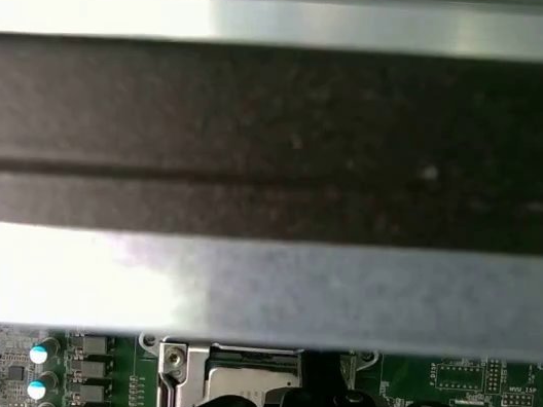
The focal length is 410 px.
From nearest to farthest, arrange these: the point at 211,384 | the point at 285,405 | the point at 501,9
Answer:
the point at 285,405 → the point at 211,384 → the point at 501,9

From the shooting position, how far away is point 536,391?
0.564 ft

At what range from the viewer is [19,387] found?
178 mm

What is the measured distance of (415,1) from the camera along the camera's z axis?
0.739 ft

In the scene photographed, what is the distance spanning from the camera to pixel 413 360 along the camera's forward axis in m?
0.174

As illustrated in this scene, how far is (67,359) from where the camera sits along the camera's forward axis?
0.177m

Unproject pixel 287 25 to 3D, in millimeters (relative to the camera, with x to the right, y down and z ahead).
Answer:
(9, -104, 237)

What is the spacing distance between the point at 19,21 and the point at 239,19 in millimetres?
132

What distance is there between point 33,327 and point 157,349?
5.7 cm

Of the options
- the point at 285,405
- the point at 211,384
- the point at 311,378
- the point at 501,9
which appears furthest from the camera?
the point at 501,9

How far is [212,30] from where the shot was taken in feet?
0.788

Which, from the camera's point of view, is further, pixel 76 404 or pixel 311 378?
pixel 76 404

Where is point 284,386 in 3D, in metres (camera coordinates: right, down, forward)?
(0.005, 0.076, 0.168)

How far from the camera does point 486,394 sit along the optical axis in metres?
0.172

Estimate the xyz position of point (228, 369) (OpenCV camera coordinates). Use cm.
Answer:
(-1.8, 6.9, 16.8)

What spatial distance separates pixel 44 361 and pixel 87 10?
19.1cm

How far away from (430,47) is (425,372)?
0.587 ft

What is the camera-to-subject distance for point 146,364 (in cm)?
17.6

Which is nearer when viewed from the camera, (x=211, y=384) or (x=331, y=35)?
(x=211, y=384)

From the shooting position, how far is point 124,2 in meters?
0.229

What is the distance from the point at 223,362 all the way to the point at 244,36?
0.594ft

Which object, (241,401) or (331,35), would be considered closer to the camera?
(241,401)

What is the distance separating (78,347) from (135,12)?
18.3cm
